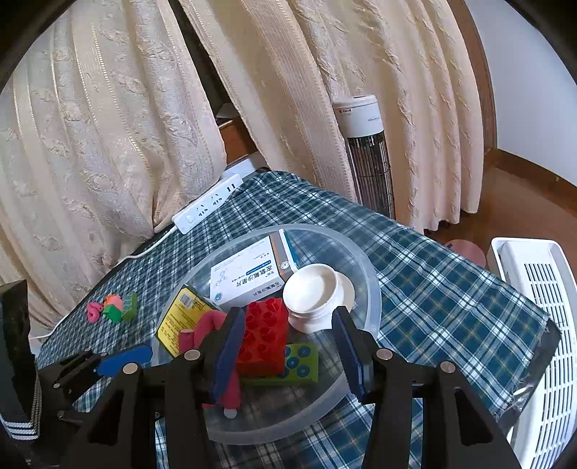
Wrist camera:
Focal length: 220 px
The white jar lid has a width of 5.9 centimetres.
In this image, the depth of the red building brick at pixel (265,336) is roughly 14.7 centimetres.
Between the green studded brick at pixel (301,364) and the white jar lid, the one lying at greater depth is the white jar lid.
